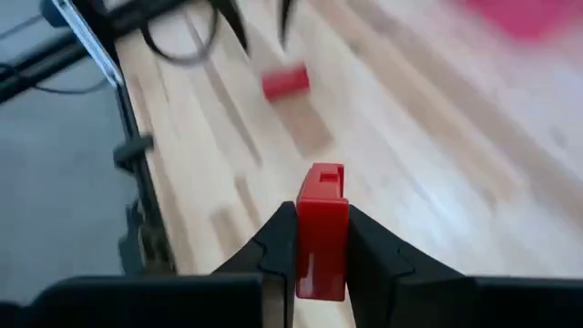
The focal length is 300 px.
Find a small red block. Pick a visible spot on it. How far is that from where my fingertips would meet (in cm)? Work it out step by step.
Where the fingertips would meet: at (320, 215), depth: about 10.9 cm
Small red block: at (284, 82), depth: about 39.0 cm
Forward = object depth - fingertip depth = 39.0 - 10.9 = 28.1 cm
Right of the fingertips: about -2.0 cm
Down from the fingertips: about -12.9 cm
Distance = sqrt(forward^2 + right^2 + down^2) = sqrt(28.1^2 + (-2.0)^2 + (-12.9)^2) = 31.0 cm
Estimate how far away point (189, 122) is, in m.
0.418
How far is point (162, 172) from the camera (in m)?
0.391
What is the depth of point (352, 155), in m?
0.343
